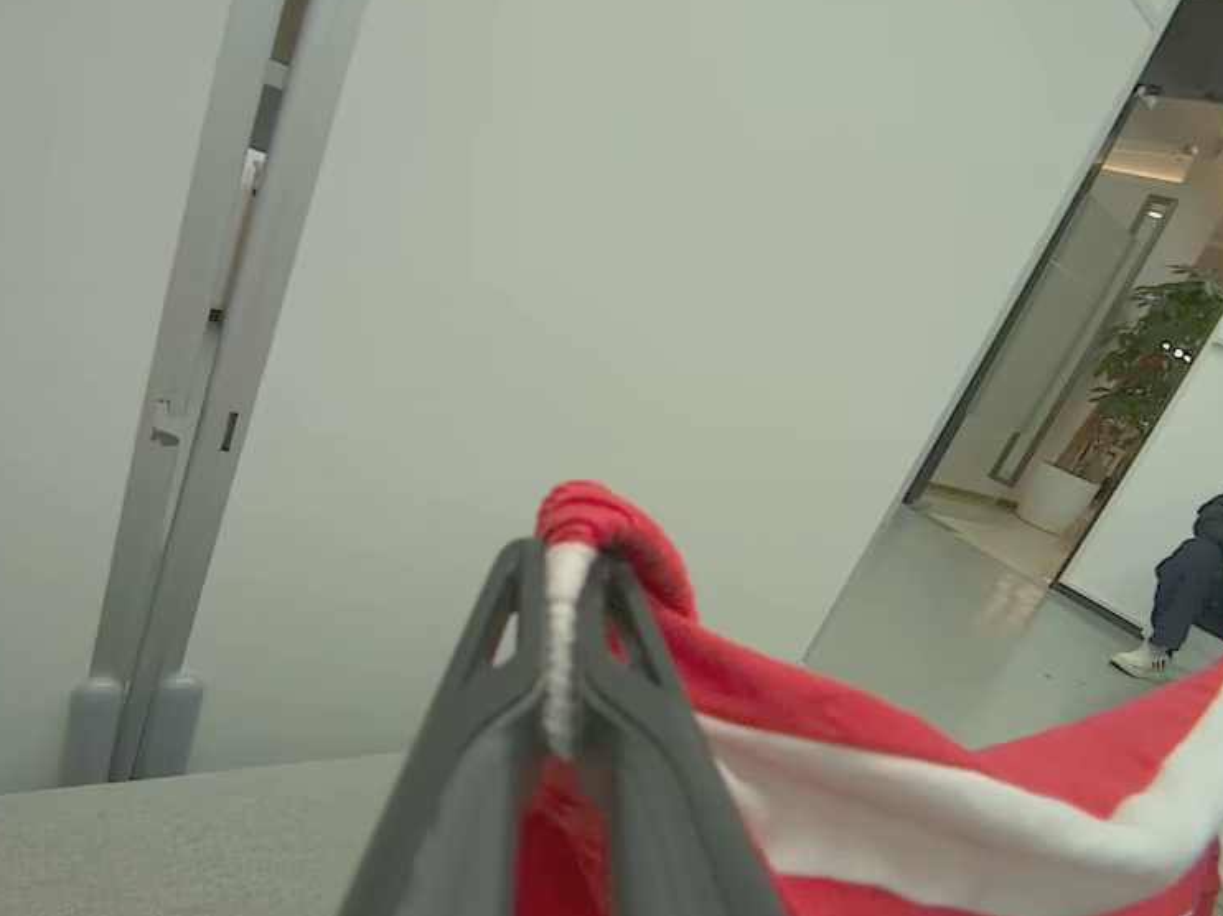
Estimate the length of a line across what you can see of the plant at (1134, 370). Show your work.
Physical span: about 34.7 cm
Endpoints: (1105, 353), (1172, 394)
Span in pixels = sqrt((1172 - 1105)^2 + (394 - 353)^2) = 79 px
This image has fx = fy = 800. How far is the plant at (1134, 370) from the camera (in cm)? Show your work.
Depth = focal length * physical span / span in pixels = 800 * 34.7 / 79 = 351.4 cm
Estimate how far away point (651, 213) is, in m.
0.756
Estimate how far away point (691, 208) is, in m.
0.776
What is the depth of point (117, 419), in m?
0.599
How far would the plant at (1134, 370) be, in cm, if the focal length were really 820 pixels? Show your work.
Depth = focal length * physical span / span in pixels = 820 * 34.7 / 79 = 360.2 cm
